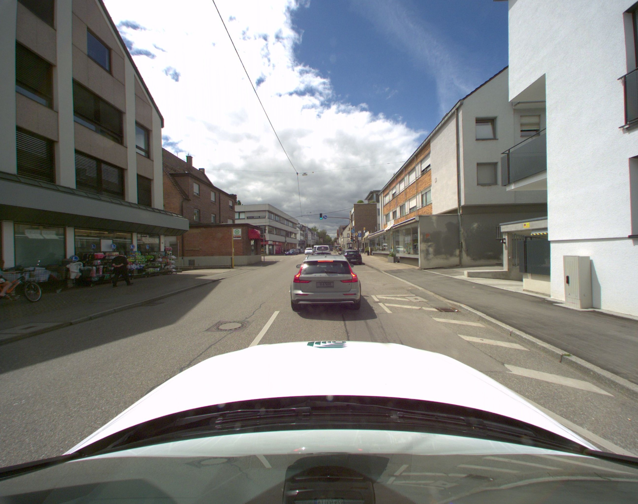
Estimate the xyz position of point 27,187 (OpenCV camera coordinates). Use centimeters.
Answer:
(-975, -206, 786)

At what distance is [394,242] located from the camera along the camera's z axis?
2299 cm

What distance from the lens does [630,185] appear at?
4844 mm

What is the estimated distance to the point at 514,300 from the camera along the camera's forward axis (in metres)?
6.50

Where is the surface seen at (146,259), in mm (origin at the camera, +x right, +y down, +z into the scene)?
(-10231, 472, 13764)

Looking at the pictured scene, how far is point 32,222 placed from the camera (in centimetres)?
836

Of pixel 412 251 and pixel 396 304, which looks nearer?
pixel 396 304

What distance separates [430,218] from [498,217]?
13.9 ft

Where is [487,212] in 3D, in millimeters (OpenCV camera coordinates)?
(10338, -2393, 15073)

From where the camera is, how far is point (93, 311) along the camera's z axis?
6.67 m

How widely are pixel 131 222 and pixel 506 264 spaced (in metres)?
18.4

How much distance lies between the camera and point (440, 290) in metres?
8.66

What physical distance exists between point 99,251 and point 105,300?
492 centimetres

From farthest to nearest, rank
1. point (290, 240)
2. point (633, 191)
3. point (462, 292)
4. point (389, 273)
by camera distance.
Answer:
point (290, 240), point (389, 273), point (462, 292), point (633, 191)

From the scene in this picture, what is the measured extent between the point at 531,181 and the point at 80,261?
56.8ft

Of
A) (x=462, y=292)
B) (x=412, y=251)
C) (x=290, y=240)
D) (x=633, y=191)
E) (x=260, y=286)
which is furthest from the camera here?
(x=290, y=240)

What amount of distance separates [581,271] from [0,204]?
52.4 feet

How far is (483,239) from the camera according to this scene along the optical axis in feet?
49.4

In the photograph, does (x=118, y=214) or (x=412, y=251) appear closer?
(x=118, y=214)

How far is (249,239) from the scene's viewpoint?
2549cm

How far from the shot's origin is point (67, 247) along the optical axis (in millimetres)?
9958

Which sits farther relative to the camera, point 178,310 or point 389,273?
point 389,273

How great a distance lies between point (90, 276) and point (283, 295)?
28.0ft
